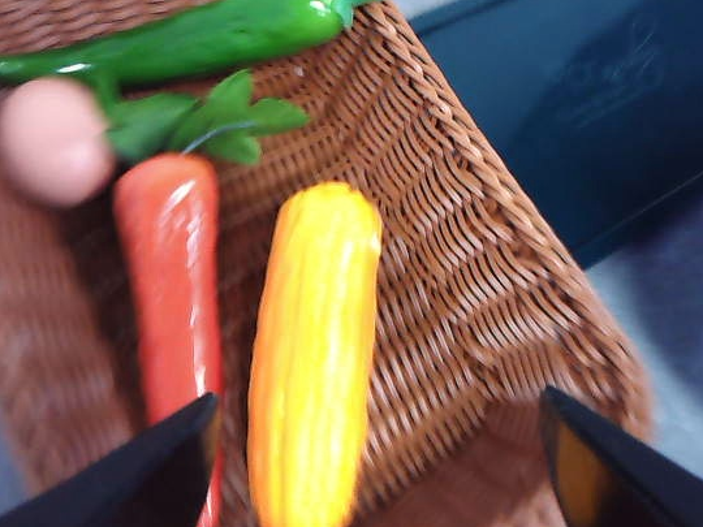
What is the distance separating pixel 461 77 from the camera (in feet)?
1.052

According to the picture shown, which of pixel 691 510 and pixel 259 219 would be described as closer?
pixel 691 510

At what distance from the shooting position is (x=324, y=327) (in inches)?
8.48

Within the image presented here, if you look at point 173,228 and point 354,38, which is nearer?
point 173,228

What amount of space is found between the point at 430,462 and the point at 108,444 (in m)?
0.125

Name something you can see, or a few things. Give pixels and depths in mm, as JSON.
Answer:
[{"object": "peach", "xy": [51, 139], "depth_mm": 238}, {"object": "carrot", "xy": [171, 283], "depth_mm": 228}, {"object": "green pepper", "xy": [192, 35], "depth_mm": 261}]

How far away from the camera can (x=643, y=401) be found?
21.1 cm

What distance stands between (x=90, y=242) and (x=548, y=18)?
27.5cm

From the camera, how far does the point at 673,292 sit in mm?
296

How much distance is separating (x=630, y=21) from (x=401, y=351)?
0.248 m

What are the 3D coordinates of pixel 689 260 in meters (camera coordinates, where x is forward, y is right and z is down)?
(0.302, 0.176, -0.001)

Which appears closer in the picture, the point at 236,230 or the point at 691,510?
the point at 691,510

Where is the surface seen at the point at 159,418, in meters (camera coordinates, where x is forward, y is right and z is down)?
(0.221, -0.070, 0.057)

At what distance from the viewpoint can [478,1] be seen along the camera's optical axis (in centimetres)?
33.8

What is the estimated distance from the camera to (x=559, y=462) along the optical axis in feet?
0.353

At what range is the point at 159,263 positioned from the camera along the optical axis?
0.228 metres

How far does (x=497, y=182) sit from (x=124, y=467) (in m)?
0.181

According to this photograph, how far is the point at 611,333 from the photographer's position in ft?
0.707
